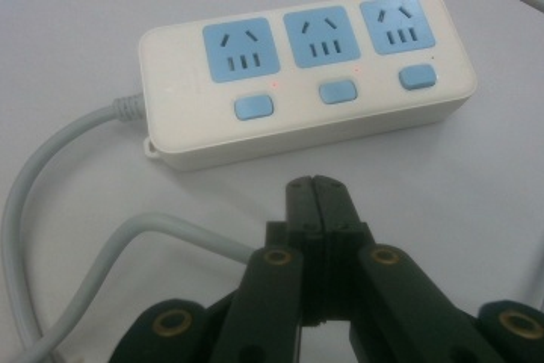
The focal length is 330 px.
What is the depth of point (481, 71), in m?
0.202
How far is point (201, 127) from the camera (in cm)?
15.2
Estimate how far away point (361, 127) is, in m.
0.170
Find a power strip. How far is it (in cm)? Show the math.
Position in the image: (304, 74)
Edge pixels: (144, 103), (464, 50)
Size in the image = √((464 − 144)² + (103 − 50)²) = 324 px
Real size ≈ 16.4 cm
Depth = focal length × real size / size in the image = 330 × 16.4 / 324 = 16.7 cm
